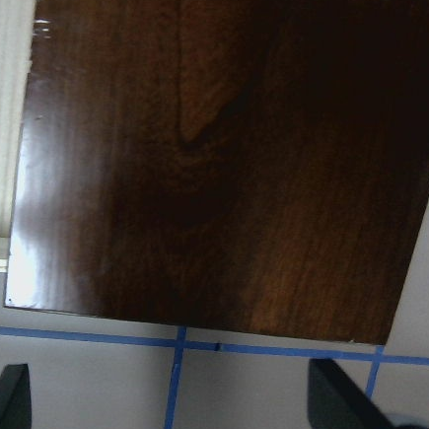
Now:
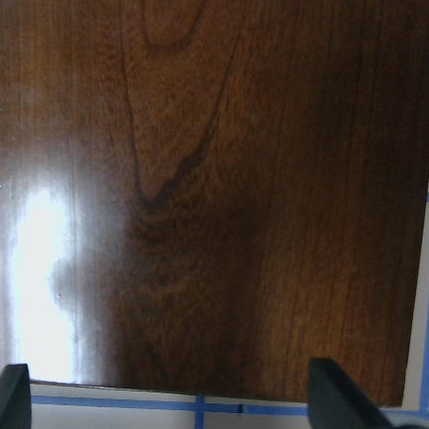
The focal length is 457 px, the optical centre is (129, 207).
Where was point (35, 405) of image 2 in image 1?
[23, 339]
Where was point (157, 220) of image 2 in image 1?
[192, 162]
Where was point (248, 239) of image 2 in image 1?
[275, 186]
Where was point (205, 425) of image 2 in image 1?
[183, 362]
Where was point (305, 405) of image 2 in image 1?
[276, 347]
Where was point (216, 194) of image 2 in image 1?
[251, 142]
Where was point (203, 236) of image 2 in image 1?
[234, 181]
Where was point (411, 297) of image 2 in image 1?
[411, 249]
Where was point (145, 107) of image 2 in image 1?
[192, 49]
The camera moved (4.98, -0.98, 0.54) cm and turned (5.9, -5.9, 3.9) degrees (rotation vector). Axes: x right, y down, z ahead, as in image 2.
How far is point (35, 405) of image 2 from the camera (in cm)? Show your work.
In image 1: (23, 339)
Lens distortion: small
Corrected for the turn = (23, 339) rotated by (-5.9, 5.9, -3.9) degrees = (80, 394)
Parallax in x = 80 - 35 = 45 px
Pixels from centre = 80 - 129 = -49 px
Depth = (focal length * move right - pixels from centre * move ahead) / parallax = (457 * 4.98 - (-49) * 0.54) / 45 = (2275.86 - (-26.46)) / 45 = 2302.32 / 45 = 51.2 cm
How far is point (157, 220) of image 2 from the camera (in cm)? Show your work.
In image 1: (192, 162)
Lens distortion: small
Corrected for the turn = (192, 162) rotated by (-5.9, 5.9, -3.9) degrees = (239, 203)
Parallax in x = 239 - 157 = 82 px
Pixels from centre = 239 - 129 = 110 px
Depth = (focal length * move right - pixels from centre * move ahead) / parallax = (457 * 4.98 - 110 * 0.54) / 82 = (2275.86 - 59.4) / 82 = 2216.46 / 82 = 27.0 cm
